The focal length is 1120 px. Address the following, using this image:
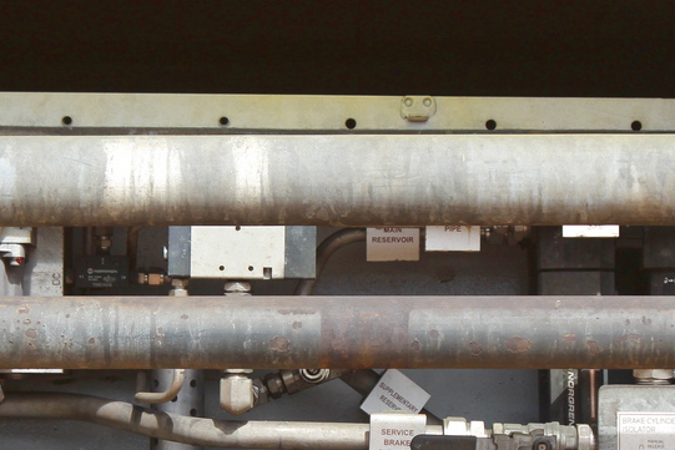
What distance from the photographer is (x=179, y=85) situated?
2.66 metres

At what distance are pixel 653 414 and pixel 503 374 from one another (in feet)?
1.12

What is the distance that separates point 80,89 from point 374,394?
1.03 metres

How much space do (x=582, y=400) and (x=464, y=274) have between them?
328mm

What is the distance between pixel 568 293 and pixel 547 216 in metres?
0.53

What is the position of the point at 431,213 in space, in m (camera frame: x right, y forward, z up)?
(0.13, 1.65, 0.02)

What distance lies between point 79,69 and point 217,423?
99 centimetres

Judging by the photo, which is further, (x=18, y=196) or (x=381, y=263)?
(x=381, y=263)

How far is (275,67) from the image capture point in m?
2.66

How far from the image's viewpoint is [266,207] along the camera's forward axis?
163cm

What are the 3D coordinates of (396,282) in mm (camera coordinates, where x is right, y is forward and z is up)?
(116, 2277, -116)

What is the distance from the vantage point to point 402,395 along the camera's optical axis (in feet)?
7.30

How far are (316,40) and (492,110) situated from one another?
65 cm

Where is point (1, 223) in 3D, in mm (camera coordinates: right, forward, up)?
(-500, 1636, 2)

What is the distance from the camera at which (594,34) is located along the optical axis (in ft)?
8.33

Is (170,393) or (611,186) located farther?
(170,393)

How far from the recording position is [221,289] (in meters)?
2.16

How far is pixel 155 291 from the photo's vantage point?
7.24ft

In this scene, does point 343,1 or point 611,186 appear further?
point 343,1

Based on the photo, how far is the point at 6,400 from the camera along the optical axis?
6.97ft

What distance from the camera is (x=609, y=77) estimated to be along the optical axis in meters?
2.73
